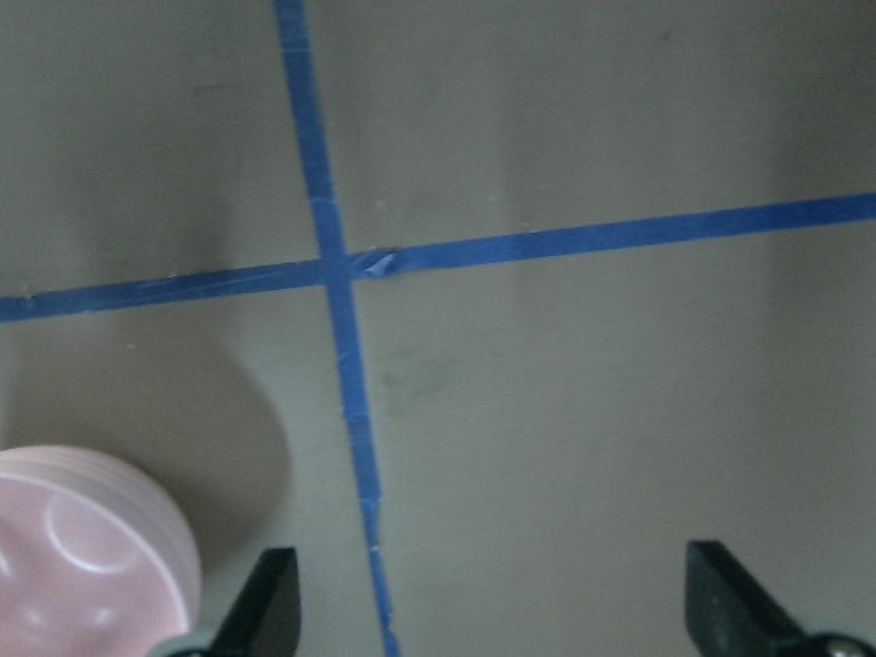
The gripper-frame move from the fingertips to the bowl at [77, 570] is 0.167 m to the left, 0.055 m down and 0.101 m forward.
